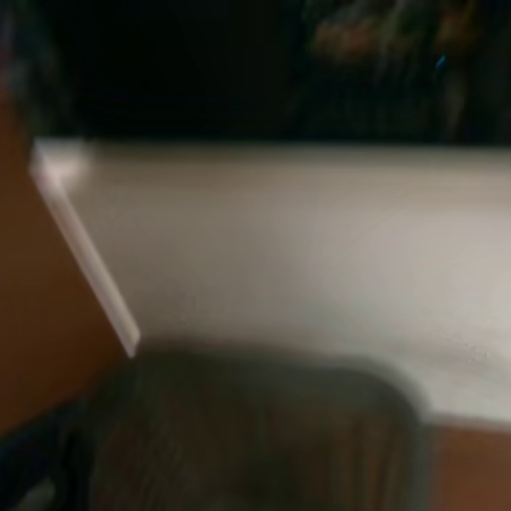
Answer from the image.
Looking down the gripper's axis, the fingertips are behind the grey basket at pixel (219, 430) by 10.7 inches.
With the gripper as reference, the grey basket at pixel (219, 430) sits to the left.
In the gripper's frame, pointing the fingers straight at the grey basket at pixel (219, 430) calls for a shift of 4.2 inches left and 11.6 inches down.
